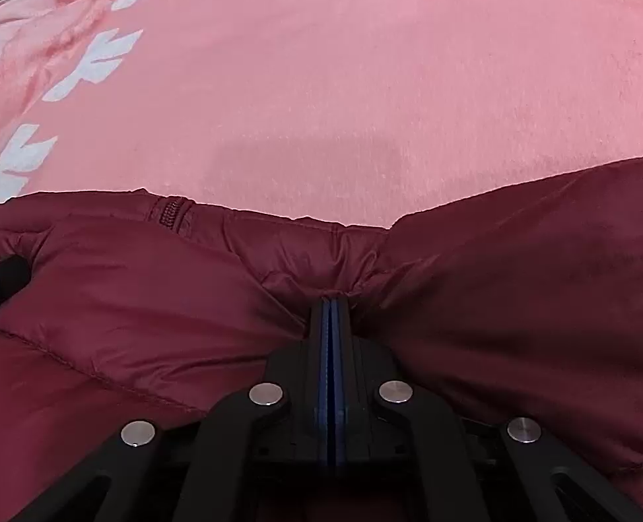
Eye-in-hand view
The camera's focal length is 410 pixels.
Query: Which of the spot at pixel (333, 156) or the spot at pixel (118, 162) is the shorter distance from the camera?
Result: The spot at pixel (333, 156).
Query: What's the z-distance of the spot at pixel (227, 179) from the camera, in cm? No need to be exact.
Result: 20 cm.
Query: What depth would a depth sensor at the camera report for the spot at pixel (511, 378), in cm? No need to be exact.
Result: 9 cm.
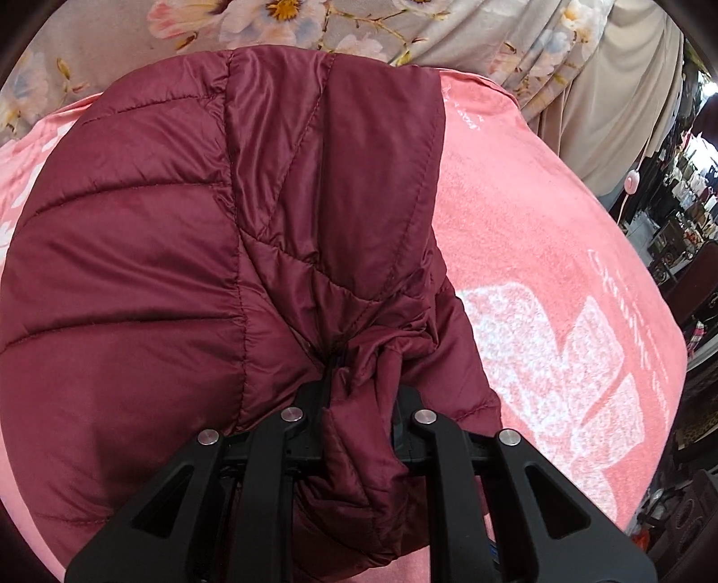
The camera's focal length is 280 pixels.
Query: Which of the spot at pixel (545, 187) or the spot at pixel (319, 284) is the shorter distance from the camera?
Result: The spot at pixel (319, 284).
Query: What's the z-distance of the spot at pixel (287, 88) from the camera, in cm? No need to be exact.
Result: 9 cm.
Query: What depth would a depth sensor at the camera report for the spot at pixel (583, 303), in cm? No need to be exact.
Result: 22 cm.
